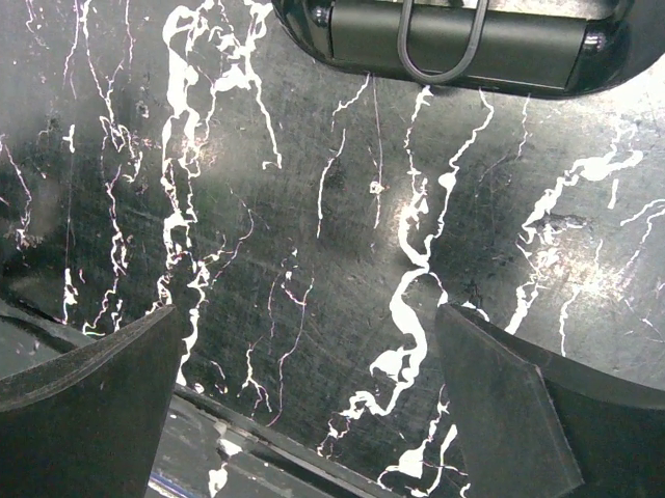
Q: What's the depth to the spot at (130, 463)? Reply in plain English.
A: It's roughly 0.102 m from the lens.
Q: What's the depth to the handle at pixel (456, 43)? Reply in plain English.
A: Estimated at 0.162 m.
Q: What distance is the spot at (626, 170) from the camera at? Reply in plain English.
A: I'd estimate 0.177 m.
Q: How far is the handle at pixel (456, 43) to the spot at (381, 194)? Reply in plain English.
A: 0.071 m
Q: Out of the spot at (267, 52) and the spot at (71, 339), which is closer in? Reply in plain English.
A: The spot at (267, 52) is closest.
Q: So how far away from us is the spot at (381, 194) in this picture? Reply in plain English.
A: I'd say 0.210 m.
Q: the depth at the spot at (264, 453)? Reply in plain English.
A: 0.286 m, roughly.
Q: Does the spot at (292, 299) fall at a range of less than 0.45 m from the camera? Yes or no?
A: yes
